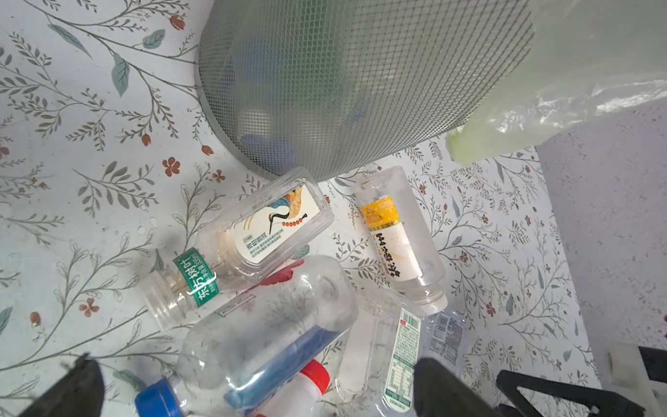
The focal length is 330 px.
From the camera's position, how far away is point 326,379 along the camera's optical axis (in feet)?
0.966

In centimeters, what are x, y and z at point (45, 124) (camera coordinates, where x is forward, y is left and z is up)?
(21.5, 22.5, 6.1)

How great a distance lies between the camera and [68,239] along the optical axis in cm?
21.1

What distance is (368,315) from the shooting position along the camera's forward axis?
0.359m

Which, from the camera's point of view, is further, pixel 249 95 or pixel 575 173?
pixel 575 173

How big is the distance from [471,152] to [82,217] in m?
0.291

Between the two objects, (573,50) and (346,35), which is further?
(346,35)

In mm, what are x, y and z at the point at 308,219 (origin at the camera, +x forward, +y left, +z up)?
(275, 24, -9)

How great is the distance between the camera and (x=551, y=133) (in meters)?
0.213

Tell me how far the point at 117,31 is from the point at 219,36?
107 millimetres

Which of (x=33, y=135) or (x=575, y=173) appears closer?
(x=33, y=135)

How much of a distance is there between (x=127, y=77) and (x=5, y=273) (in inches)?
6.98

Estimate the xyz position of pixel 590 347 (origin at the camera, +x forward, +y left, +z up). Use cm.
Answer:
(71.2, -44.2, -22.8)

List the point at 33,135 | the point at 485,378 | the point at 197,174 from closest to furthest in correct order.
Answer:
the point at 33,135, the point at 197,174, the point at 485,378

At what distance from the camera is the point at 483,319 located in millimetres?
507

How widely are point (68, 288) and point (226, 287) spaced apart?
0.373 ft

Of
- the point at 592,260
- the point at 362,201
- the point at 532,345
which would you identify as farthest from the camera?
the point at 592,260

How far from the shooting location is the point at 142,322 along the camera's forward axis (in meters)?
0.233

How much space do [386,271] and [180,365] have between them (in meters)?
0.239

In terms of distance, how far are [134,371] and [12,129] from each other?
19.4 cm

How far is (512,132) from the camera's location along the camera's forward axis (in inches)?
8.30

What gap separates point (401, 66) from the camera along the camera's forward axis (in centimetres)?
18.4

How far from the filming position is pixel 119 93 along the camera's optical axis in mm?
256
